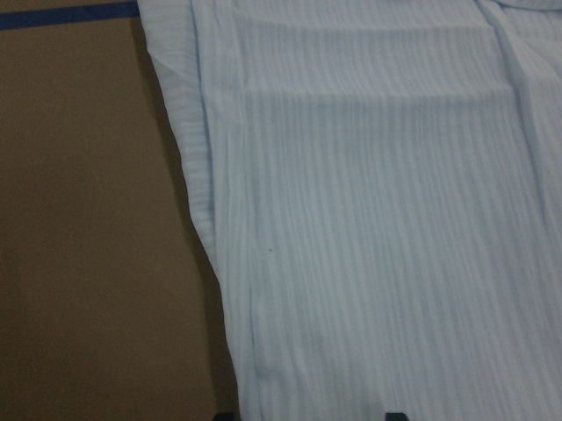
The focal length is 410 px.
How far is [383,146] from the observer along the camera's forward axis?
20.1 centimetres

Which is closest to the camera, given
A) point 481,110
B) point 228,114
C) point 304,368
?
point 304,368

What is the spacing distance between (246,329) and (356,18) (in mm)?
171

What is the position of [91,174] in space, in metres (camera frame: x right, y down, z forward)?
(-0.085, -0.017, 0.183)

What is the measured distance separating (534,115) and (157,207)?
0.20 meters

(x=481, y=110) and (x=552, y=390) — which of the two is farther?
(x=481, y=110)

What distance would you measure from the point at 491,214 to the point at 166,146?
0.16 meters

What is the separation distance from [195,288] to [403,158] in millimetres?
116

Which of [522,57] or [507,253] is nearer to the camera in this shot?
[507,253]

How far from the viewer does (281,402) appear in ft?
0.53

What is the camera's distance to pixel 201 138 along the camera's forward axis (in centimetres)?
18.6

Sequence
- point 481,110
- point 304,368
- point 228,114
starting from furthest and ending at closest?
point 481,110 → point 228,114 → point 304,368

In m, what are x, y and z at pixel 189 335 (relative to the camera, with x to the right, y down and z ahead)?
(-0.038, 0.051, 0.168)

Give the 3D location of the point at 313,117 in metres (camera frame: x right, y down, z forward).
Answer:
(0.016, -0.047, 0.198)

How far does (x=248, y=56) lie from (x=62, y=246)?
123 millimetres

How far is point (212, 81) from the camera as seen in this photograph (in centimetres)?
19.2

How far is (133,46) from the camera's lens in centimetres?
20.4

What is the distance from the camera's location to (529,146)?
209mm

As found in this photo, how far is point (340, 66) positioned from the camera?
8.30 inches

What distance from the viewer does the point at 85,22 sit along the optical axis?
20.5 centimetres

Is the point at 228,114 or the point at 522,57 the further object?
the point at 522,57

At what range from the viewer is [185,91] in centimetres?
19.1

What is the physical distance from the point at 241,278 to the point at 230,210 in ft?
0.10
